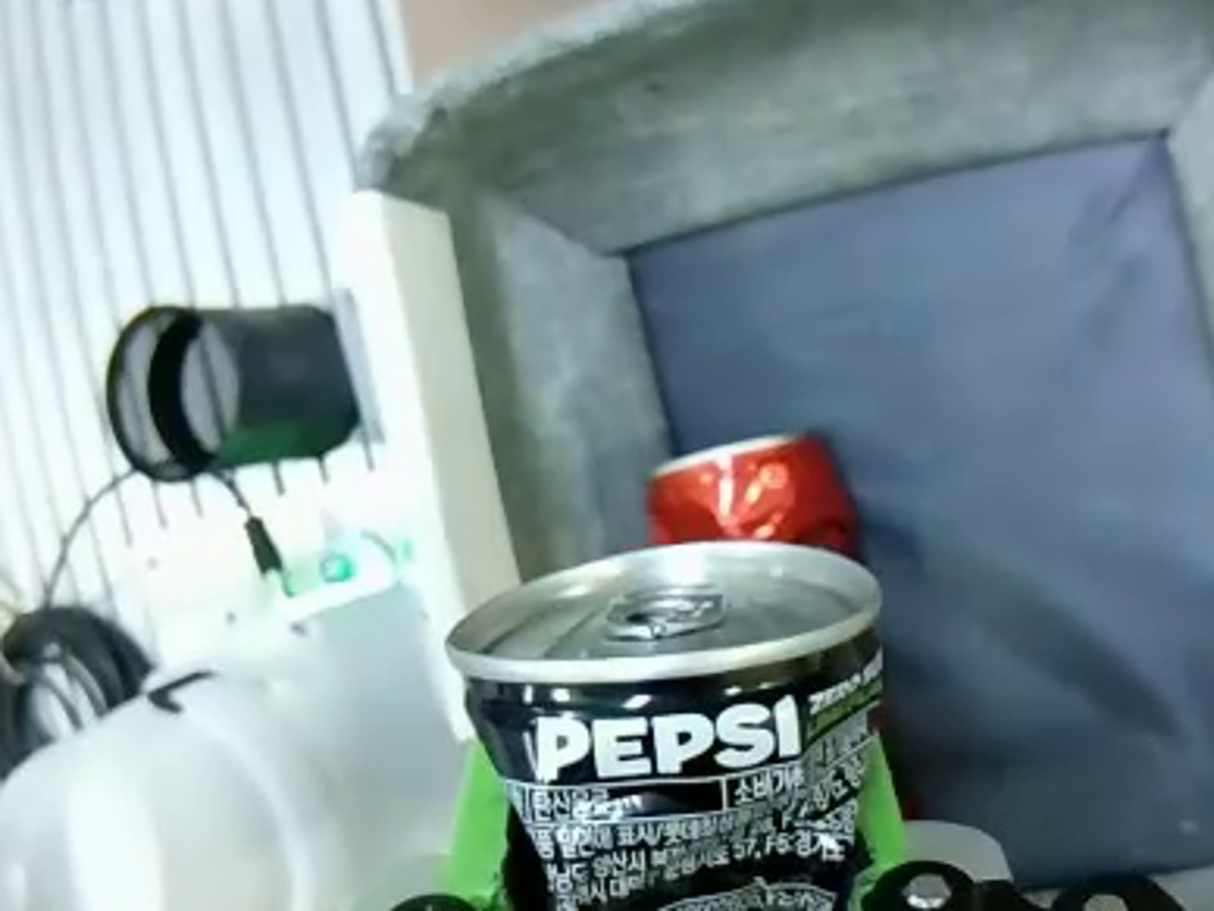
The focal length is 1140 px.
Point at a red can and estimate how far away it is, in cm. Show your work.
Location: (749, 496)
Edges: (649, 496), (849, 496)
Size in pixels = 849 − 649 = 200 px
True size ≈ 5.3 cm
Distance = focal length × true size ÷ size in pixels = 1140 × 5.3 ÷ 200 = 30.2 cm
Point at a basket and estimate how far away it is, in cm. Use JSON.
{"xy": [883, 98], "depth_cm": 28.6}
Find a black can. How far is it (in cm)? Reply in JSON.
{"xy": [683, 849], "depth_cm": 12.0}
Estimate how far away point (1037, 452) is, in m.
0.307
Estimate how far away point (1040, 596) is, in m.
0.312
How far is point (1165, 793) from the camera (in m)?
0.307
